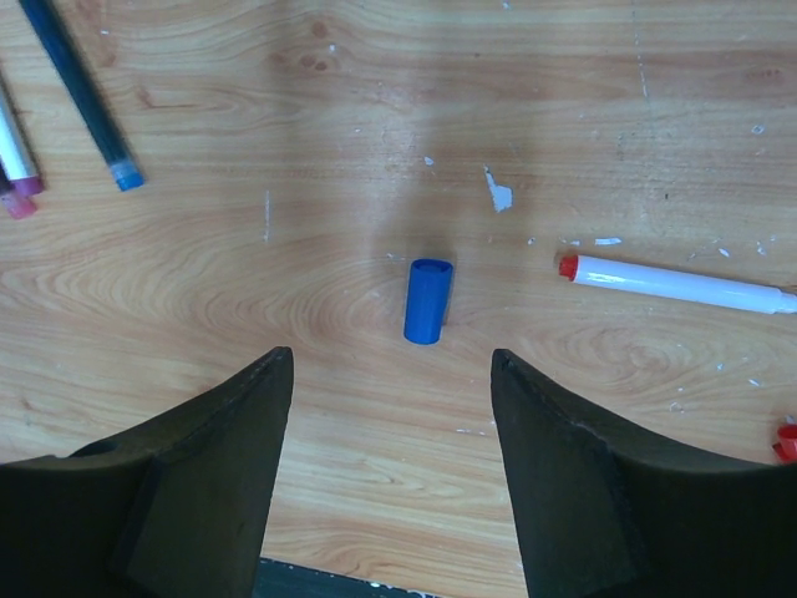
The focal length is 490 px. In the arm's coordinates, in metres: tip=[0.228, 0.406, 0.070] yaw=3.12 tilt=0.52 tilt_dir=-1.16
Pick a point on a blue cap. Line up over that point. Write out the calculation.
Blue cap: pixel (430, 274)
Going straight down, the gripper lands at: (404, 305)
Gap right in the image ≈ 0.010 m
Gap up in the image ≈ 0.014 m
Image right, in the arm's axes = (cos(yaw), sin(yaw)) = (cos(3.12), sin(3.12)) = (-1.000, 0.022)
Image up, in the arm's axes = (-sin(yaw), cos(yaw)) = (-0.022, -1.000)
Move = gap right × image right + gap up × image up = 0.010 × (-1.000, 0.022) + 0.014 × (-0.022, -1.000) = (-0.010, -0.014) m
New position = tip + move = (0.228, 0.406) + (-0.010, -0.014) = (0.218, 0.392) m
Distance to move = √((-0.010)² + (-0.014)²) = 0.017 m
Already lined up (within 0.02 m)? 0.017 < 0.02, so yes
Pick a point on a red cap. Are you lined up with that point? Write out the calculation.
Red cap: pixel (568, 264)
Going straight down, the gripper lands at: (404, 305)
Gap right in the image ≈ 0.059 m
Gap up in the image ≈ 0.020 m
Image right, in the arm's axes = (cos(yaw), sin(yaw)) = (cos(3.12), sin(3.12)) = (-1.000, 0.022)
Image up, in the arm's axes = (-sin(yaw), cos(yaw)) = (-0.022, -1.000)
Move = gap right × image right + gap up × image up = 0.059 × (-1.000, 0.022) + 0.020 × (-0.022, -1.000) = (-0.059, -0.019) m
New position = tip + move = (0.228, 0.406) + (-0.059, -0.019) = (0.169, 0.387) m
Distance to move = √((-0.059)² + (-0.019)²) = 0.062 m
Lined up (within 0.02 m)? 0.062 ≥ 0.02, so no
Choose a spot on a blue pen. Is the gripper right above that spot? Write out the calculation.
Blue pen: pixel (47, 25)
Going straight down, the gripper lands at: (404, 305)
Gap right in the image ≈ -0.139 m
Gap up in the image ≈ 0.100 m
Image right, in the arm's axes = (cos(yaw), sin(yaw)) = (cos(3.12), sin(3.12)) = (-1.000, 0.022)
Image up, in the arm's axes = (-sin(yaw), cos(yaw)) = (-0.022, -1.000)
Move = gap right × image right + gap up × image up = -0.139 × (-1.000, 0.022) + 0.100 × (-0.022, -1.000) = (0.137, -0.103) m
New position = tip + move = (0.228, 0.406) + (0.137, -0.103) = (0.365, 0.303) m
Distance to move = √(0.137² + (-0.103)²) = 0.171 m
Lined up (within 0.02 m)? 0.171 ≥ 0.02, so no
